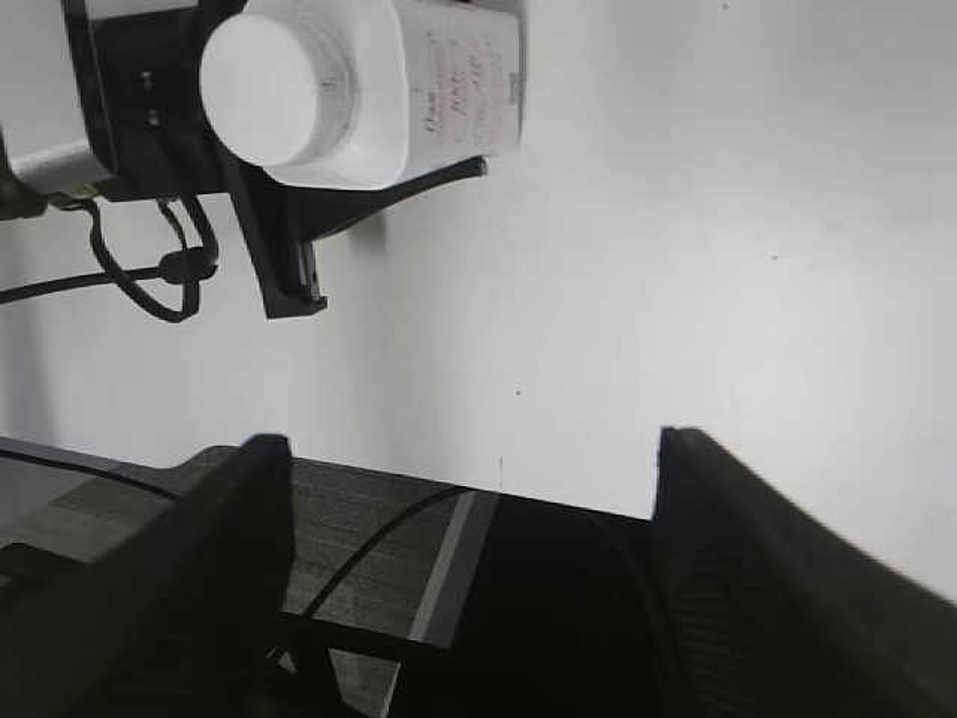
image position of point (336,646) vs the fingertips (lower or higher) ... lower
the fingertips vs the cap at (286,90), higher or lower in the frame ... lower
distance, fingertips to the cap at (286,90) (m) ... 0.120
